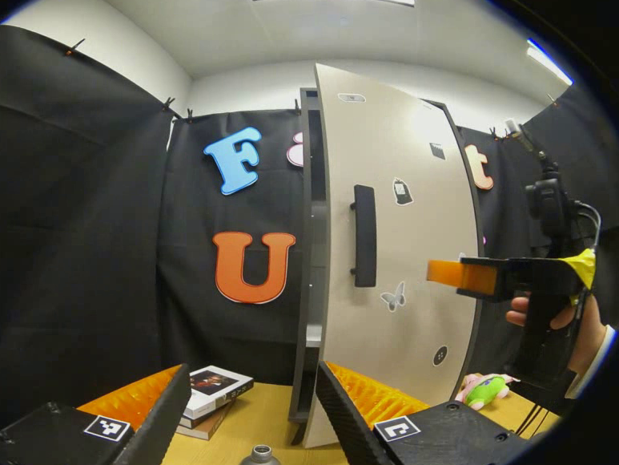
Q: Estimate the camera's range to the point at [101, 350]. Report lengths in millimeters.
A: 556
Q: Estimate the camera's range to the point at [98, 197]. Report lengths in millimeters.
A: 639
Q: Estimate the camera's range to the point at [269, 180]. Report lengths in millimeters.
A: 1002
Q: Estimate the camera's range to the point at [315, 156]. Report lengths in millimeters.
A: 513
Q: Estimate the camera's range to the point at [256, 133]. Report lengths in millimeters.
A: 1079
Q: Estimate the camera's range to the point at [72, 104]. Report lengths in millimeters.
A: 471
